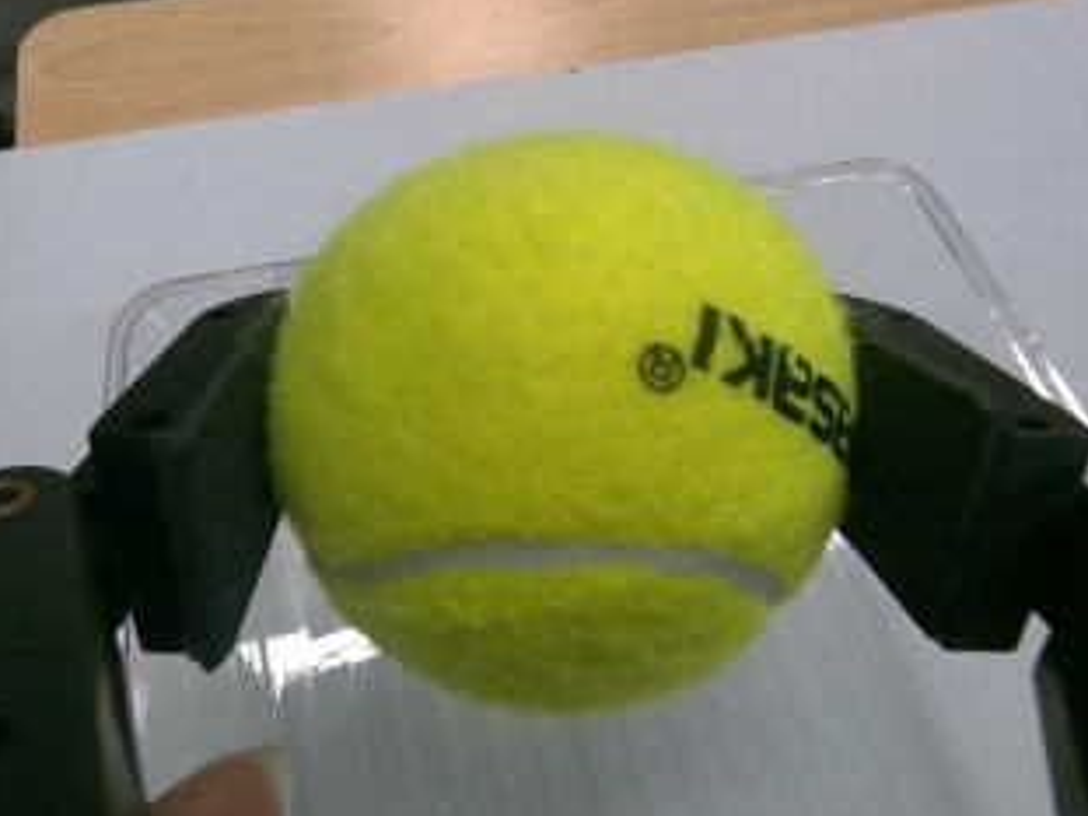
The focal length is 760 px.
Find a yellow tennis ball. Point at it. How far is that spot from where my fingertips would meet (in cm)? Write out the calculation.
Where the fingertips would meet: pixel (533, 377), depth ≈ 10.8 cm
Yellow tennis ball: pixel (564, 404), depth ≈ 7.5 cm
Forward = object depth − fingertip depth = 7.5 − 10.8 = -3.3 cm
Right of the fingertips ≈ 0.2 cm
Down from the fingertips ≈ 0.4 cm
Straight-line distance = √(forward² + right² + down²) = √((-3.3)² + 0.2² + 0.4²) = 3.3 cm
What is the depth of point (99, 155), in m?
0.26
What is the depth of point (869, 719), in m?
0.17
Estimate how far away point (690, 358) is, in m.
0.08
